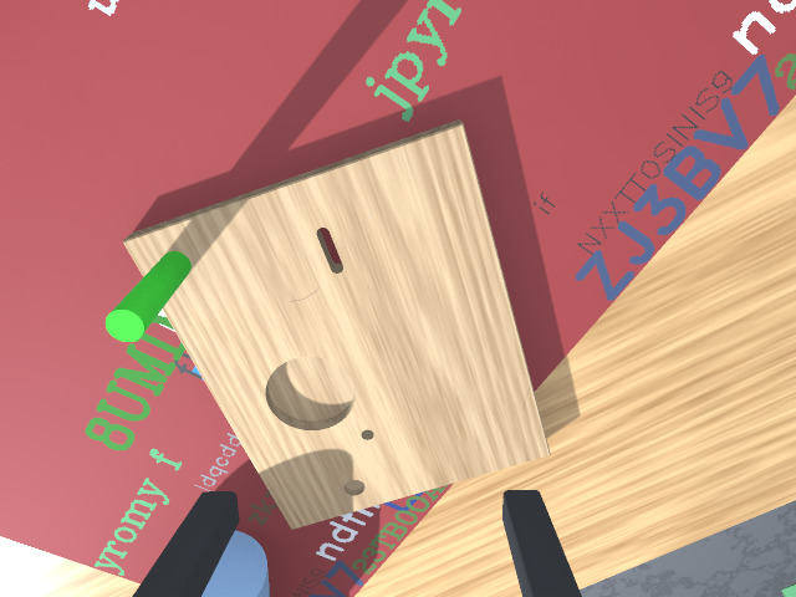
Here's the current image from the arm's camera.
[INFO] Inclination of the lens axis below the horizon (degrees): 64
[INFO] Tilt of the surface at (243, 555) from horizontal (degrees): 90
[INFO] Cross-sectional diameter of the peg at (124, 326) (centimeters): 1
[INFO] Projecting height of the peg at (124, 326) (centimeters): 4
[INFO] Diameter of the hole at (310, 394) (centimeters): 3
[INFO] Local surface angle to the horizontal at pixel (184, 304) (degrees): 0
